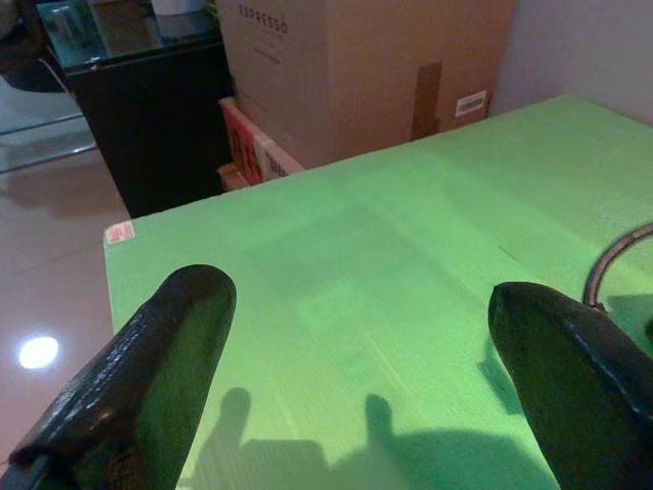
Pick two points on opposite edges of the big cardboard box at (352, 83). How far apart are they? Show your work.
Physical size ≈ 42.5 cm
Edge pixels: (235, 83), (494, 83)
Size in pixels = 494 - 235 = 259 px
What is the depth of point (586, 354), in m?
0.068
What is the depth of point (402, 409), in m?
0.229
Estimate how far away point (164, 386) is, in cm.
6.6
